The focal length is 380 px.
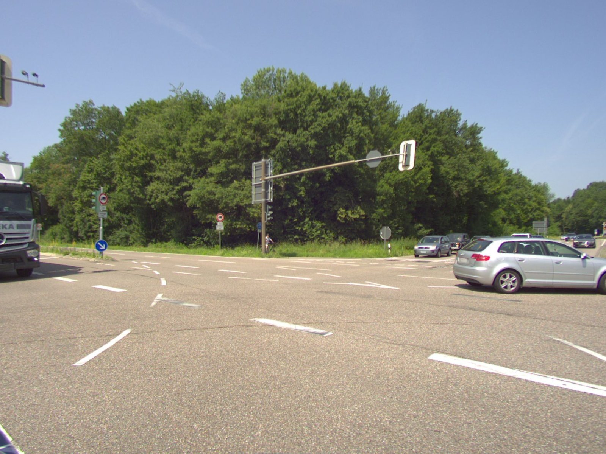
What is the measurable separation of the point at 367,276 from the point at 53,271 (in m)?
11.6

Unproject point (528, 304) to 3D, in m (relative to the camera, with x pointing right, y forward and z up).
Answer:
(4.64, 8.22, -1.56)

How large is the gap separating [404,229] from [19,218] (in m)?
40.9

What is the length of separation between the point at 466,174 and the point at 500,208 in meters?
24.2

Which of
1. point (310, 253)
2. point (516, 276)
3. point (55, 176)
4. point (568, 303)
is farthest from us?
point (55, 176)

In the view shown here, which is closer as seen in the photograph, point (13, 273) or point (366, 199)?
point (13, 273)

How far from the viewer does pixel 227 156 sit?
123ft

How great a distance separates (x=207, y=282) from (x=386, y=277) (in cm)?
619

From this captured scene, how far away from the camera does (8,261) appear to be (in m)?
11.0

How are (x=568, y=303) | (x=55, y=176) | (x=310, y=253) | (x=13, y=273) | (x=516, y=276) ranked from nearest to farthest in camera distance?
(x=568, y=303), (x=516, y=276), (x=13, y=273), (x=310, y=253), (x=55, y=176)

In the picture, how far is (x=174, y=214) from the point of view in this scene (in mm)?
39399

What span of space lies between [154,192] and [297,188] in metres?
14.7

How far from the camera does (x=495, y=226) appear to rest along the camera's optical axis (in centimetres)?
7778

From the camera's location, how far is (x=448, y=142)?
4914 cm

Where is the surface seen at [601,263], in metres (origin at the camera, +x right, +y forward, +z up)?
(7.31, 9.91, -0.89)

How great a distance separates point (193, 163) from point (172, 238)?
8.71m

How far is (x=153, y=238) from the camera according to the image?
4326cm

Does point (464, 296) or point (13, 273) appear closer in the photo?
point (464, 296)

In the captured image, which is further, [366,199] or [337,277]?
[366,199]

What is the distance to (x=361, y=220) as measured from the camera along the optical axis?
38620 millimetres

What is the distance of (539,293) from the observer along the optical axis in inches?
397

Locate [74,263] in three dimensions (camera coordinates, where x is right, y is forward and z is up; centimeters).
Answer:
(-1040, 1641, -164)

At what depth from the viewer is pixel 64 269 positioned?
14178 millimetres
